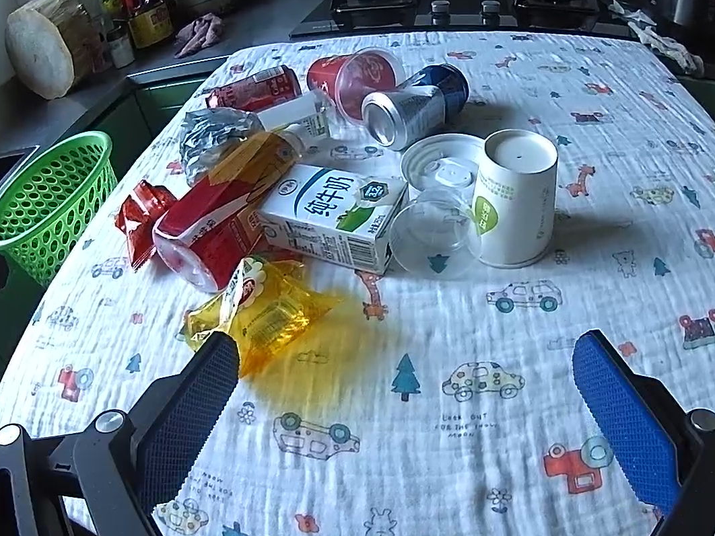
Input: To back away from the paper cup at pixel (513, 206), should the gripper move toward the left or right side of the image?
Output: left
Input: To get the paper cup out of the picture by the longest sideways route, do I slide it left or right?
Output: left
